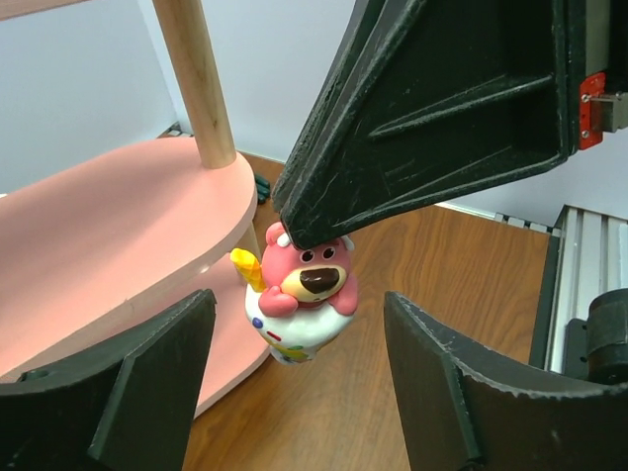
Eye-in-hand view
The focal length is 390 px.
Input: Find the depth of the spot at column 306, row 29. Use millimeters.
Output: Around 554 mm.
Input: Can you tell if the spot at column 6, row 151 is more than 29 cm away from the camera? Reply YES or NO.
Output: YES
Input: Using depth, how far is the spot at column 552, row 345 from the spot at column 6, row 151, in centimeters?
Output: Straight line: 75.9 cm.
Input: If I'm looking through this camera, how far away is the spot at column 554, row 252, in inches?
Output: That's 19.5 in.
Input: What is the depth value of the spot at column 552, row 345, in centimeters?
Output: About 39.5 cm from the camera.
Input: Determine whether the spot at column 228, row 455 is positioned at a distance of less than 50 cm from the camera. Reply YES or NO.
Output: YES
